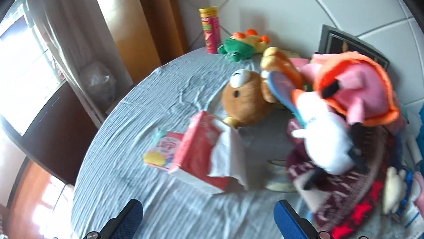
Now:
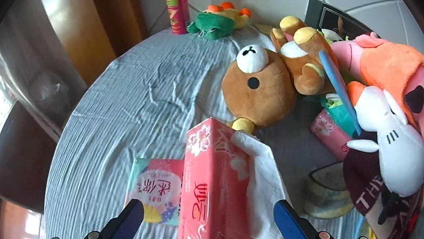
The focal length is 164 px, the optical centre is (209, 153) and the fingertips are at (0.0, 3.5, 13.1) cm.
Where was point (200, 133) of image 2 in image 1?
[196, 117]
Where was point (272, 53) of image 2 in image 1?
[255, 74]
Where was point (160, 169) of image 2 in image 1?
[172, 137]
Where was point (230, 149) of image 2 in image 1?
[209, 127]
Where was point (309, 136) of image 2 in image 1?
[285, 137]
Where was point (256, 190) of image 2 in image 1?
[215, 149]
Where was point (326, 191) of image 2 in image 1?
[274, 167]
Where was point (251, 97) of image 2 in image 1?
[234, 103]
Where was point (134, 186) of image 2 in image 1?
[155, 143]
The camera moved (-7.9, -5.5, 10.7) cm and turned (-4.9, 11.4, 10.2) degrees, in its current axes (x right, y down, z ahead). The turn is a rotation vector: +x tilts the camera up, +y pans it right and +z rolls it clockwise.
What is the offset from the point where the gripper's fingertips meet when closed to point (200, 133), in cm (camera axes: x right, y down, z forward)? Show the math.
In image 1: (196, 117)
Lens distortion: small
Without the rotation = (196, 117) rotated by (4.9, -11.4, -10.2) degrees = (154, 106)
Parallax in x = 154 − 200 = -46 px
Pixels from centre = 154 − 209 = -55 px
Depth = (focal length × move right − pixels from centre × move ahead) ÷ parallax = (164 × (-7.9) − (-55) × 10.7) ÷ (-46) = (-1295.6 − (-588.5)) ÷ (-46) = -707.1 ÷ (-46) = 15.4 cm
Right of the camera = (x − centre x) × depth ÷ focal length = (200 − 209) × 15.4 ÷ 164 = -0.8 cm
Down from the camera = (y − centre y) × depth ÷ focal length = (133 − 153) × 15.4 ÷ 164 = -1.9 cm
Offset = (right, down, depth) − fingertips = (-0.8, -1.9, 15.4) − (0.0, 3.5, 13.1) = (-0.8, -5.4, 2.3) cm
Between the fingers? no
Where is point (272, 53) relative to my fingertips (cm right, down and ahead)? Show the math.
In image 1: (255, 74)
Lens distortion: too large to triangulate
Depth by eye ≈ 16.6 cm
Right of the camera ≈ 7.9 cm
Down from the camera ≈ -12.5 cm
Offset = (right, down, depth) − fingertips = (7.9, -12.5, 16.6) − (0.0, 3.5, 13.1) = (7.9, -16.0, 3.5) cm
Between the fingers? no
